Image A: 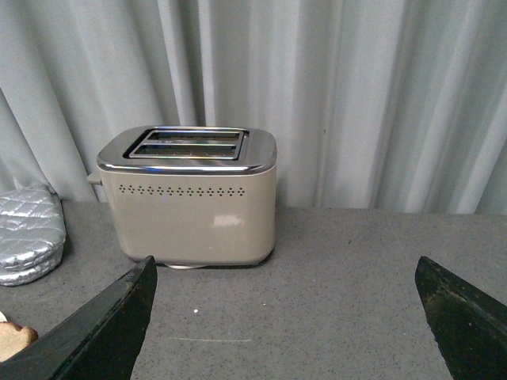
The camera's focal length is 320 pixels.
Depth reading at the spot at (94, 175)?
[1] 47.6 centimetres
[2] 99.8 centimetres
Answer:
[1] 47.6 centimetres
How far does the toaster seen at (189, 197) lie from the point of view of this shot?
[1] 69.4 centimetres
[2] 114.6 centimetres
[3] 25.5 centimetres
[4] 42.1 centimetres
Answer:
[4] 42.1 centimetres
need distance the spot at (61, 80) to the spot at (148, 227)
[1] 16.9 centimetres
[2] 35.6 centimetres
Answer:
[2] 35.6 centimetres
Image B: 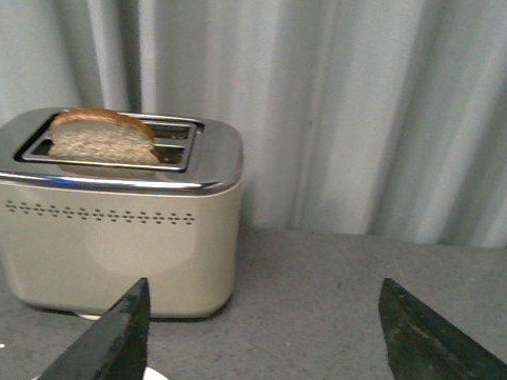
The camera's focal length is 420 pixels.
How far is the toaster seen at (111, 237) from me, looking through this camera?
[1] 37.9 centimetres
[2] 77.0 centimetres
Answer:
[1] 37.9 centimetres
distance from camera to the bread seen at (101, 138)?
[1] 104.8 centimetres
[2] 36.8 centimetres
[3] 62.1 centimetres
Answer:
[2] 36.8 centimetres
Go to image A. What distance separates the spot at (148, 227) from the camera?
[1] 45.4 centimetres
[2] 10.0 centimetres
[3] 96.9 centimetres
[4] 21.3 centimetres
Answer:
[1] 45.4 centimetres
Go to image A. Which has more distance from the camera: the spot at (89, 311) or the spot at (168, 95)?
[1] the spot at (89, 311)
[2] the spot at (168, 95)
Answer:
[2] the spot at (168, 95)
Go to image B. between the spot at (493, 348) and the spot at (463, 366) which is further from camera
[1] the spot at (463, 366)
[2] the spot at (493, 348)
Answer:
[2] the spot at (493, 348)
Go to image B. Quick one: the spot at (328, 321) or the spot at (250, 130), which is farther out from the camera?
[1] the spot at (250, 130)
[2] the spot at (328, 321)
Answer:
[1] the spot at (250, 130)
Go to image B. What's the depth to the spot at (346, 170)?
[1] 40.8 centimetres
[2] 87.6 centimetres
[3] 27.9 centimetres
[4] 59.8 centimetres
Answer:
[4] 59.8 centimetres
